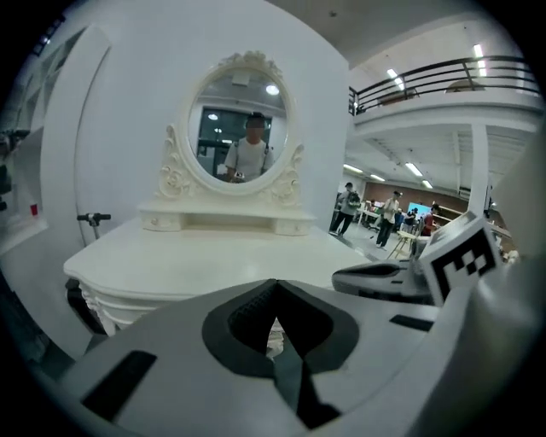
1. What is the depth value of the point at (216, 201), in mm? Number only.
525
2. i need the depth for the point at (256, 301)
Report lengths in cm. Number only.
7.6
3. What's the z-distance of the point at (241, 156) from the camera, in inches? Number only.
21.7
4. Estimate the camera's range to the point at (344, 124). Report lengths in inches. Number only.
26.1
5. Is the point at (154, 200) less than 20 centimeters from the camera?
No.
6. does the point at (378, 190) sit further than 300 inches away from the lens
No.
